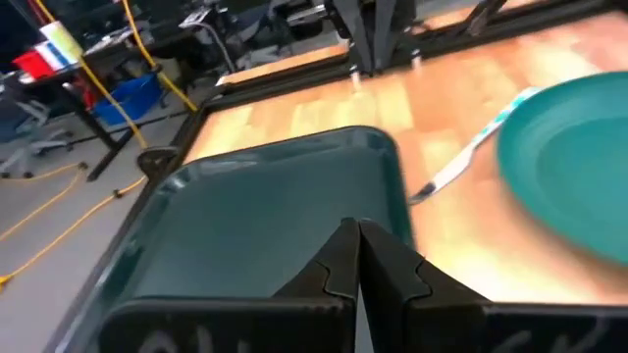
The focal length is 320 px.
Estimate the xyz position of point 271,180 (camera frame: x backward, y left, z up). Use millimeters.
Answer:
(-436, 62, -2)

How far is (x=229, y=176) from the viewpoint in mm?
474

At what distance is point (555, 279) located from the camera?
0.814 feet

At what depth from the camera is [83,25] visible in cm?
294.7

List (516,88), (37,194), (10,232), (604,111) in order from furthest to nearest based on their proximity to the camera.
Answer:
(37,194), (10,232), (516,88), (604,111)

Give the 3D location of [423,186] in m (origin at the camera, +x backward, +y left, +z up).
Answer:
(-0.353, -0.119, -0.008)

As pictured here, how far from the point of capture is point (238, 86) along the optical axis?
0.678 m

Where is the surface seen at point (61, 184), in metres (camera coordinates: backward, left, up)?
(-2.619, 2.132, -0.044)

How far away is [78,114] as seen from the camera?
8.337 ft

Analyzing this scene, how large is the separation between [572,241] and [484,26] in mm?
410

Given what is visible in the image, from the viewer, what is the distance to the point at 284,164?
1.491 ft

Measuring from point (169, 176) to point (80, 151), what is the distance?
3231mm

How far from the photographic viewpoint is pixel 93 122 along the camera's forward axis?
103.92 inches

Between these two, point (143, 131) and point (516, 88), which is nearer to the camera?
point (516, 88)

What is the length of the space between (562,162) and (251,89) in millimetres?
539

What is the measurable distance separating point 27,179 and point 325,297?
3.882 meters

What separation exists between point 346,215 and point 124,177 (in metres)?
2.510

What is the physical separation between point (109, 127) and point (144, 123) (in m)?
0.375

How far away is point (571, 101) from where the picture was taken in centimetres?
35.1

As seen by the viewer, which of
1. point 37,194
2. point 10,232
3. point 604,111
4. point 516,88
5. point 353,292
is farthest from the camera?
point 37,194

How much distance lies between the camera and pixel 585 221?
0.885 feet

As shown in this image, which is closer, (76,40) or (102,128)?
(76,40)

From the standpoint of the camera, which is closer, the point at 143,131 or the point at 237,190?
the point at 237,190
